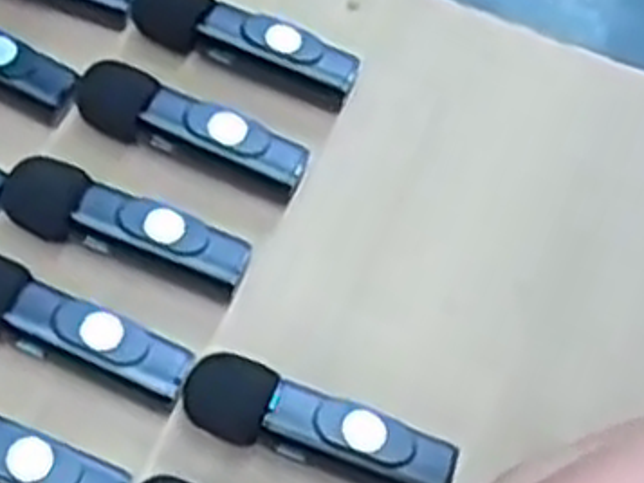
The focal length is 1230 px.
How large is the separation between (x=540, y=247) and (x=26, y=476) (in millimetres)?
149

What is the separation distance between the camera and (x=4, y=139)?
33.4 cm

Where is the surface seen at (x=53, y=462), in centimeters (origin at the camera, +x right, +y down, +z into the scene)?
(-6.0, 4.9, 27.3)

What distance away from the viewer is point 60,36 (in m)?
0.352

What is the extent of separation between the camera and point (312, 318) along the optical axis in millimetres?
317

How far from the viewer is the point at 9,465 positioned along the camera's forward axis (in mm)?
270

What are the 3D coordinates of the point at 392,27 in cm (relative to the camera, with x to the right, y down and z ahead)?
(2.1, -6.4, 36.7)

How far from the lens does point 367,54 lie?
0.360 m

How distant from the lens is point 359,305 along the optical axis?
31.9cm

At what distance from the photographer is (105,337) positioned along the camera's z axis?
28.8 cm

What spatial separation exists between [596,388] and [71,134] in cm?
15.3

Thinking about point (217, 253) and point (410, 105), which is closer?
point (217, 253)

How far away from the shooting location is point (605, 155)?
350 millimetres

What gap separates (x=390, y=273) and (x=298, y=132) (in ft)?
0.165

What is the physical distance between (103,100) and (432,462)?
129 mm

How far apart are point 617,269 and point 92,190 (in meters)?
0.141

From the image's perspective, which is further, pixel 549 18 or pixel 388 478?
pixel 549 18

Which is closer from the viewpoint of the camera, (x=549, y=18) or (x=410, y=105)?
(x=410, y=105)

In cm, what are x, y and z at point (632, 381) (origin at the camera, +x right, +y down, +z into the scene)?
(7.8, 3.5, 31.9)

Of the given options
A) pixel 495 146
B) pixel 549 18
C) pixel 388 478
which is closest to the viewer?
pixel 388 478

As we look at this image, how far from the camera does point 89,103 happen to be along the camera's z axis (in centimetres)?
32.9

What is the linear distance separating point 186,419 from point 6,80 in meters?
0.106

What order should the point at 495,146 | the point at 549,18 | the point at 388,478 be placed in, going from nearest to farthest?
the point at 388,478
the point at 495,146
the point at 549,18
